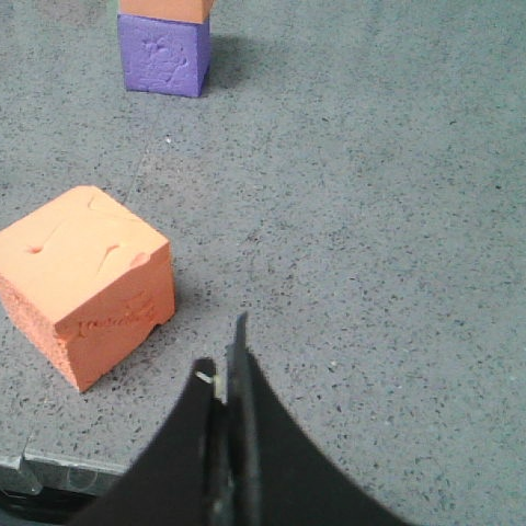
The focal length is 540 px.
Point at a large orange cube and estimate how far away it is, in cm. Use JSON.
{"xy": [79, 271], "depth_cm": 23.2}
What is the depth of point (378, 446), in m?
0.244
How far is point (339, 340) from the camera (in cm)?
28.0
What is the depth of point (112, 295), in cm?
23.3
